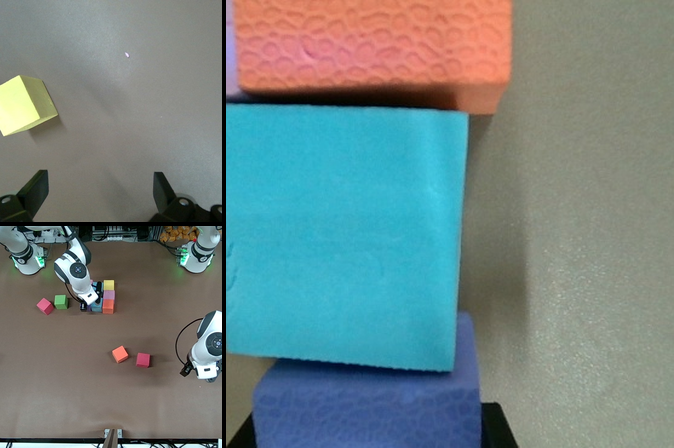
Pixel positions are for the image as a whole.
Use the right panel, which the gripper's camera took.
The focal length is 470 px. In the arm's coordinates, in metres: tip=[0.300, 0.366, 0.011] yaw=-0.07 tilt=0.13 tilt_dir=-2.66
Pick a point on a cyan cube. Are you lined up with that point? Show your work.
Cyan cube: at (341, 240)
Spot straight below the gripper: (378, 419)
Gap right in the picture ≈ 0.001 m
Gap up in the picture ≈ 0.071 m
Picture right, in the arm's axes = (cos(yaw), sin(yaw)) = (cos(-0.07), sin(-0.07)) = (0.998, -0.070)
Picture up, in the arm's axes = (-sin(yaw), cos(yaw)) = (0.070, 0.998)
Move = gap right × picture right + gap up × picture up = 0.001 × (0.998, -0.070) + 0.071 × (0.070, 0.998) = (0.006, 0.071) m
New position = tip + move = (0.300, 0.366) + (0.006, 0.071) = (0.306, 0.437) m
Distance to move = √(0.006² + 0.071²) = 0.071 m
Lined up (within 0.02 m)? 0.071 ≥ 0.02, so no
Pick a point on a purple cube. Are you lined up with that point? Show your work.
Purple cube: at (369, 442)
Spot straight below the gripper: (378, 419)
Gap right in the picture ≈ 0.004 m
Gap up in the picture ≈ 0.016 m (measured parallel to the ground, though from here the point appears below the landing spot)
Picture right, in the arm's axes = (cos(yaw), sin(yaw)) = (cos(-0.07), sin(-0.07)) = (0.998, -0.070)
Picture up, in the arm's axes = (-sin(yaw), cos(yaw)) = (0.070, 0.998)
Move = gap right × picture right + gap up × picture up = 0.004 × (0.998, -0.070) + 0.016 × (0.070, 0.998) = (0.005, 0.016) m
New position = tip + move = (0.300, 0.366) + (0.005, 0.016) = (0.305, 0.382) m
Distance to move = √(0.005² + 0.016²) = 0.017 m
Lined up (within 0.02 m)? 0.017 < 0.02, so yes
